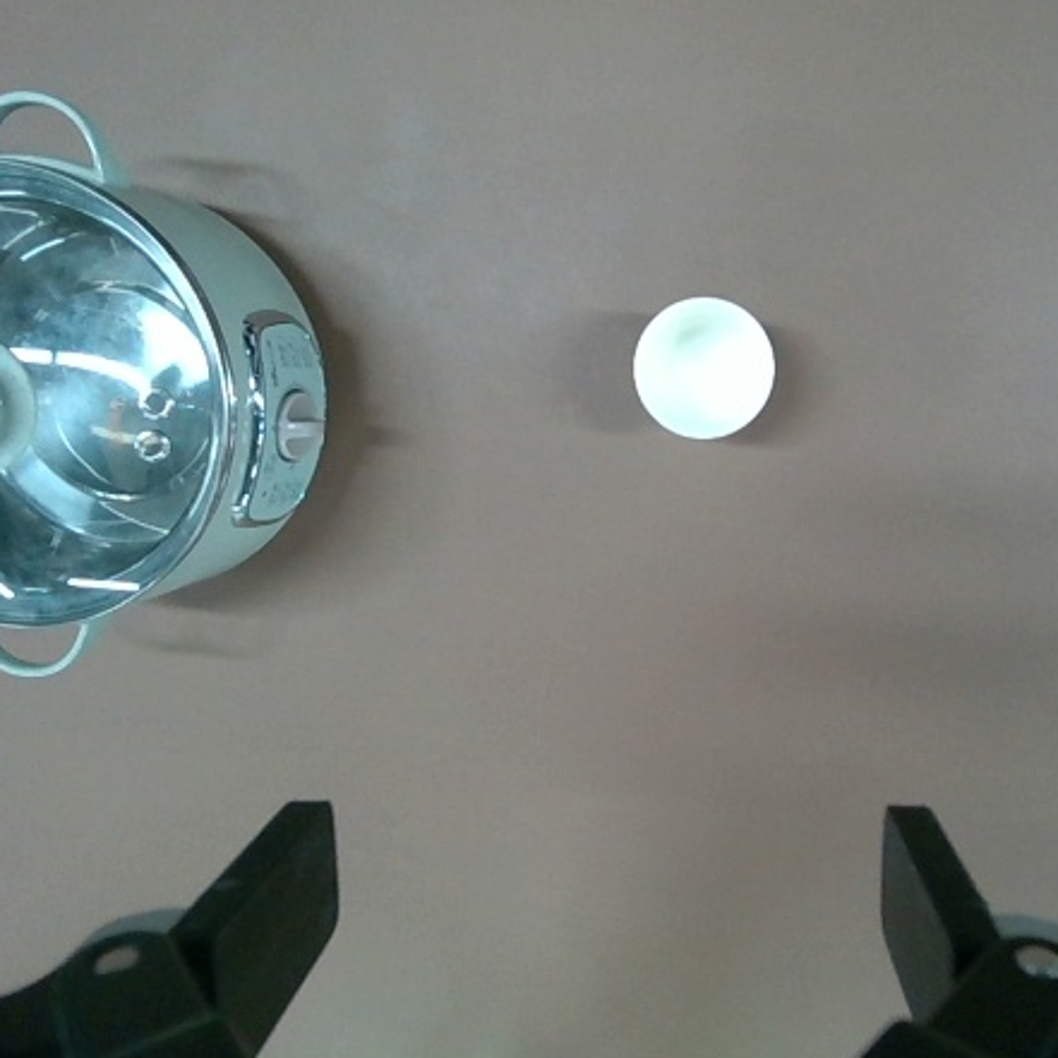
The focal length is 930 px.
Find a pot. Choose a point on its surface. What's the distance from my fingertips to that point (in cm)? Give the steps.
Where the fingertips would meet: pixel (608, 856), depth ≈ 16.4 cm
Pot: pixel (109, 373), depth ≈ 54.2 cm
Ahead = object depth - fingertip depth = 54.2 - 16.4 = 37.8 cm
Right of the fingertips ≈ -31.7 cm
Down from the fingertips ≈ -14.0 cm
Straight-line distance = sqrt(ahead^2 + right^2 + down^2) = sqrt(37.8^2 + (-31.7)^2 + (-14.0)^2) = 51.3 cm
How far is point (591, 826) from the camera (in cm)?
64.5
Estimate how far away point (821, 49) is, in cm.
56.3
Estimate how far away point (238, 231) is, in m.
0.556
